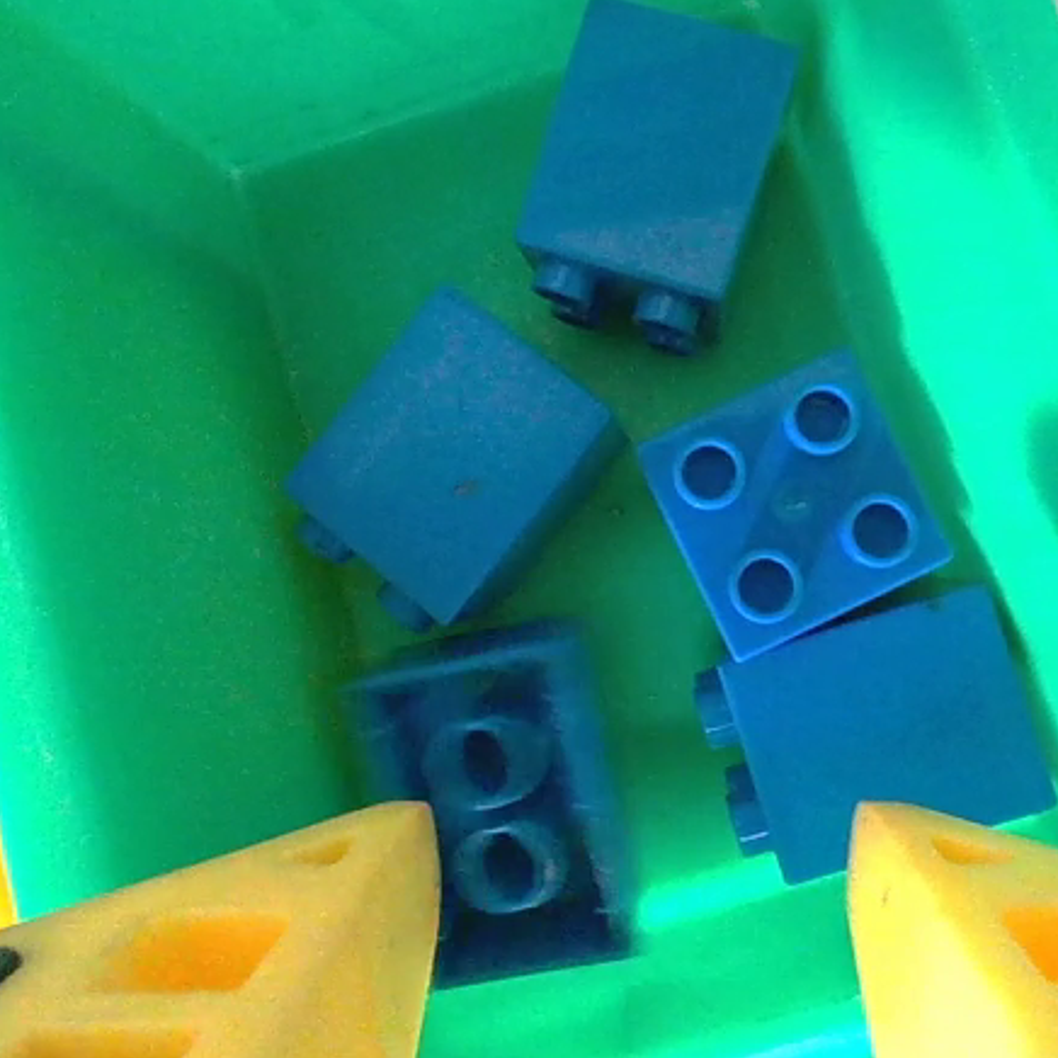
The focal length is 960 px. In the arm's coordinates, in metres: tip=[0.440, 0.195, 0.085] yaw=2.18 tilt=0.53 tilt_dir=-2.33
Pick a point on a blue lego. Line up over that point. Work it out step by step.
Blue lego: pixel (668, 115)
Going straight down, the gripper lands at: (688, 729)
Gap right in the image ~ 0.000 m
Gap up in the image ~ 0.091 m
Image right, in the arm's axes = (cos(yaw), sin(yaw)) = (cos(2.18), sin(2.18)) = (-0.572, 0.820)
Image up, in the arm's axes = (-sin(yaw), cos(yaw)) = (-0.820, -0.572)
Move = gap right * image right + gap up * image up = 0.000 * (-0.572, 0.820) + 0.091 * (-0.820, -0.572) = (-0.075, -0.052) m
Target = tip + move = (0.440, 0.195) + (-0.075, -0.052) = (0.365, 0.143) m
Distance to move = sqrt((-0.075)**2 + (-0.052)**2) = 0.091 m
Lined up before the move (within 0.02 m)? 0.091 >= 0.02, so no
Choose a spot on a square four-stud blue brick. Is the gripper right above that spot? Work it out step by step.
Square four-stud blue brick: pixel (787, 491)
Going straight down, the gripper lands at: (688, 729)
Gap right in the image ~ 0.015 m
Gap up in the image ~ 0.037 m
Image right, in the arm's axes = (cos(yaw), sin(yaw)) = (cos(2.18), sin(2.18)) = (-0.572, 0.820)
Image up, in the arm's axes = (-sin(yaw), cos(yaw)) = (-0.820, -0.572)
Move = gap right * image right + gap up * image up = 0.015 * (-0.572, 0.820) + 0.037 * (-0.820, -0.572) = (-0.039, -0.009) m
Target = tip + move = (0.440, 0.195) + (-0.039, -0.009) = (0.401, 0.186) m
Distance to move = sqrt((-0.039)**2 + (-0.009)**2) = 0.040 m
Lined up (within 0.02 m)? 0.040 >= 0.02, so no
